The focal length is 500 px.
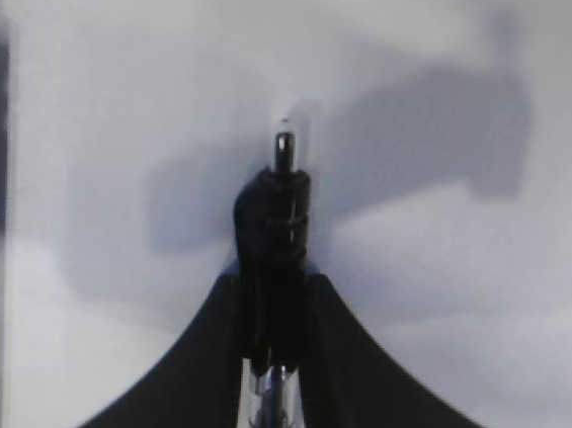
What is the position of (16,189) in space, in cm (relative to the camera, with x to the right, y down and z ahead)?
(-5.8, -0.5, 10.7)

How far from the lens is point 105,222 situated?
111 mm

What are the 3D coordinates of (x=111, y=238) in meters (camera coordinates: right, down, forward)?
(-0.040, 0.006, 0.113)

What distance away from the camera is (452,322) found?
129 millimetres

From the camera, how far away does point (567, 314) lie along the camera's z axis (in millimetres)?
130

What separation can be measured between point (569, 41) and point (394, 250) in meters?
0.06

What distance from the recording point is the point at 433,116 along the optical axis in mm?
106

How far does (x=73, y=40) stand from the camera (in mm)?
95

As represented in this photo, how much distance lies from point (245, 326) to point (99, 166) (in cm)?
4.8

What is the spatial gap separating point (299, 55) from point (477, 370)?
0.312 ft

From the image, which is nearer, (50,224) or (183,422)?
(183,422)

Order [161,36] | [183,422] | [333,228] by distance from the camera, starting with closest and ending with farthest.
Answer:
[183,422] < [161,36] < [333,228]

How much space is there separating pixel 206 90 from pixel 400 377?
0.06m

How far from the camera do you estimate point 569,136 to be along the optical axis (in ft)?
0.36

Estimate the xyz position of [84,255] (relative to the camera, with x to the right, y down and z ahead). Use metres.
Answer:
(-0.046, 0.010, 0.115)

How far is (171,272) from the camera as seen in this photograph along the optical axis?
4.64 inches

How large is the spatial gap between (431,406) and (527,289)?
2.71 inches

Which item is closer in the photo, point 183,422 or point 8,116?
point 183,422

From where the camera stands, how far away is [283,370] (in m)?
0.12

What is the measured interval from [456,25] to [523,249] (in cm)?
5.6

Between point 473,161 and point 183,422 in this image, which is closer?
point 183,422

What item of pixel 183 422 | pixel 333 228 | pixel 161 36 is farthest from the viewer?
pixel 333 228

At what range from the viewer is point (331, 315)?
0.317 ft
